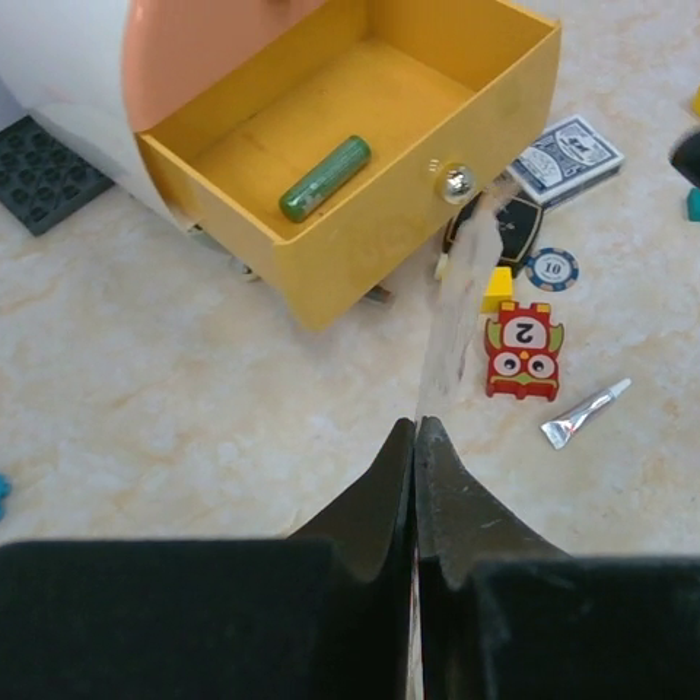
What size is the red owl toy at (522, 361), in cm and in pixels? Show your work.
Physical size ≈ 6.6 cm
Edge pixels: (521, 398), (525, 308)
Size in pixels = √((525 − 521)² + (398 − 308)²) = 90 px
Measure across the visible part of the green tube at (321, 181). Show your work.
Physical size ≈ 7.1 cm
Edge pixels: (284, 214), (365, 143)
Size in pixels = √((365 − 284)² + (214 − 143)²) = 108 px
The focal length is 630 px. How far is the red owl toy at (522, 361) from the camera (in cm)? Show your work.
Depth = focal length × physical size ÷ size in pixels = 630 × 6.6 ÷ 90 = 46.2 cm
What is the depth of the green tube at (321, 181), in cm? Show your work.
Depth = focal length × physical size ÷ size in pixels = 630 × 7.1 ÷ 108 = 41.4 cm
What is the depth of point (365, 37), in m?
0.48
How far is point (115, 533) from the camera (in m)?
0.41
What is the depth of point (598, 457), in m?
0.41
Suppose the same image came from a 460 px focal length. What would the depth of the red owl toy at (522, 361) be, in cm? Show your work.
Depth = focal length × physical size ÷ size in pixels = 460 × 6.6 ÷ 90 = 33.7 cm
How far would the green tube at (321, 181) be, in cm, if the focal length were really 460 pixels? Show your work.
Depth = focal length × physical size ÷ size in pixels = 460 × 7.1 ÷ 108 = 30.2 cm
